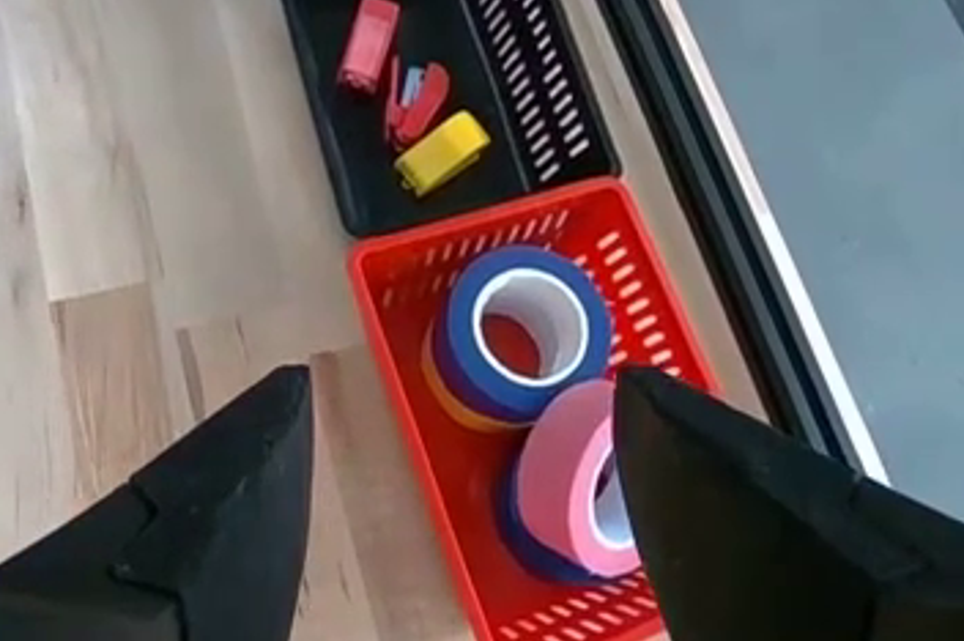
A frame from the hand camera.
1. The red basket located at <598, 631> on the left side of the tool? Return a boolean.
false
2. What's the approach-axis offset to the red basket located at <598, 631> from the fingertips? Measure in mm. Leave out the unit.
131
3. Up or down relative to the camera picture to get the arm pointing at the red basket located at <598, 631>?
down
